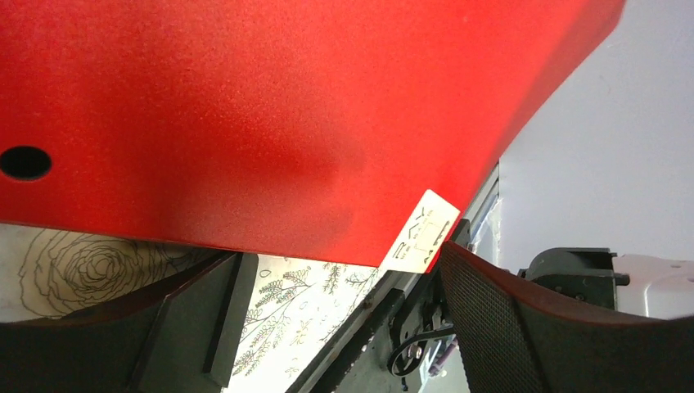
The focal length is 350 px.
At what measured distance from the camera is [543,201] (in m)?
0.591

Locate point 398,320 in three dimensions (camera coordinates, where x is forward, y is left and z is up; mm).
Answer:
(283, -40, -97)

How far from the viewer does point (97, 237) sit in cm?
10.6

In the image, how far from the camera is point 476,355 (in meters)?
0.103

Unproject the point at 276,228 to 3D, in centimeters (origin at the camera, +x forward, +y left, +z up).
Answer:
(14.2, 2.9, -1.1)

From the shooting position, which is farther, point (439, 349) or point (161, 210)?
point (439, 349)

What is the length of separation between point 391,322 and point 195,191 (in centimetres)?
21.5

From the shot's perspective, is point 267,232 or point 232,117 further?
point 267,232

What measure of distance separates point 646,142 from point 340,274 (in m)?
0.517

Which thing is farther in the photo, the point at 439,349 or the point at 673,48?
the point at 673,48

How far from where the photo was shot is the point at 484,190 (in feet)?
1.696

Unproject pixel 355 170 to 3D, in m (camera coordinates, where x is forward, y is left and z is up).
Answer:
(0.160, -0.003, 0.013)

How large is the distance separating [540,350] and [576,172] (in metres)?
0.581

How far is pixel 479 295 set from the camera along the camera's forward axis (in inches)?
3.97

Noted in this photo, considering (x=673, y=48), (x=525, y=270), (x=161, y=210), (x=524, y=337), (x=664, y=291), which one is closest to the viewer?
(x=524, y=337)

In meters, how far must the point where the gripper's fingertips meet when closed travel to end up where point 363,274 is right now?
0.100

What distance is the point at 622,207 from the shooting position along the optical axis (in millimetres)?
537

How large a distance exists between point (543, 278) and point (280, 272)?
0.709 feet

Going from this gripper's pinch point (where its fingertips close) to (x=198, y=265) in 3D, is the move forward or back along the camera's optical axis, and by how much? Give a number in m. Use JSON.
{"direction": "back", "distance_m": 0.040}

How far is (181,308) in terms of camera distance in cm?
8.5

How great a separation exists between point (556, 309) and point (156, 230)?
0.107 meters

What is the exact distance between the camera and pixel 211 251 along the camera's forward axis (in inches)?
5.51

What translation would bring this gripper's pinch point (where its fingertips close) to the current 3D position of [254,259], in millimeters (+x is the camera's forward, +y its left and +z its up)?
(1, 38, -7)

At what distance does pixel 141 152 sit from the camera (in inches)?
3.63

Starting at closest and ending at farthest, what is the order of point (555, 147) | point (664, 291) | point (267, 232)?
point (267, 232)
point (664, 291)
point (555, 147)

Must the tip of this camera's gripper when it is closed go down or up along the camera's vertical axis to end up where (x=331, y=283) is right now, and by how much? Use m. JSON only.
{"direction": "down", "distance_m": 0.031}

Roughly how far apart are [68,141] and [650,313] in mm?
335
